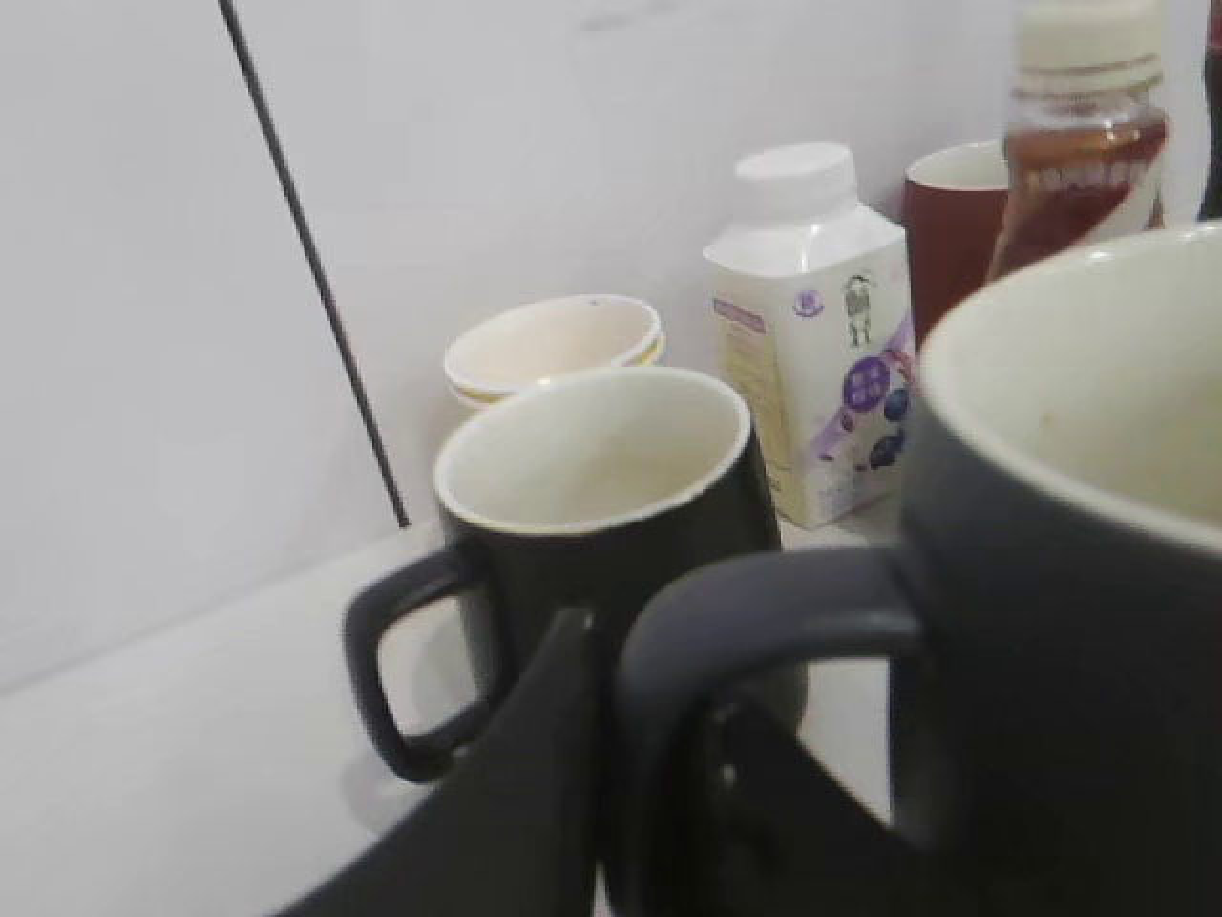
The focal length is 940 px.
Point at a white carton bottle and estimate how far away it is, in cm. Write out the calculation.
Pixel: (808, 268)
Edges: (790, 148), (843, 513)
Apparent size = sqrt((843 - 790)^2 + (513 - 148)^2) = 369 px
Physical size: about 12.7 cm
Distance = focal length * physical size / apparent size = 940 * 12.7 / 369 = 32.4 cm
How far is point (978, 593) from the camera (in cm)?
7.7
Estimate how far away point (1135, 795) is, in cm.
7.0
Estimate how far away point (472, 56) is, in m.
0.339
